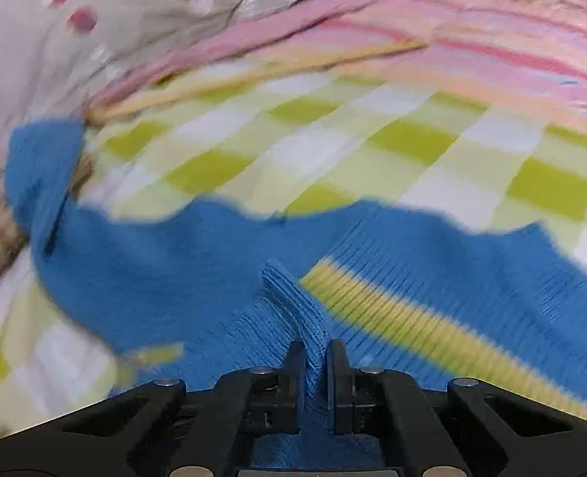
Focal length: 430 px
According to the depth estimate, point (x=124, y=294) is 9 inches from the camera.
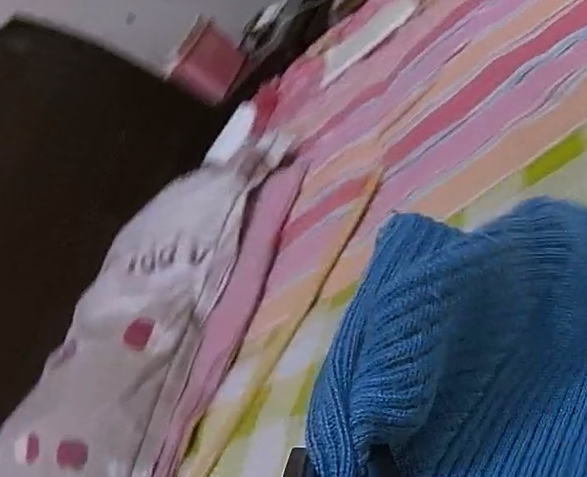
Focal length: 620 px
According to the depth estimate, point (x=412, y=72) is 29 inches from the camera.
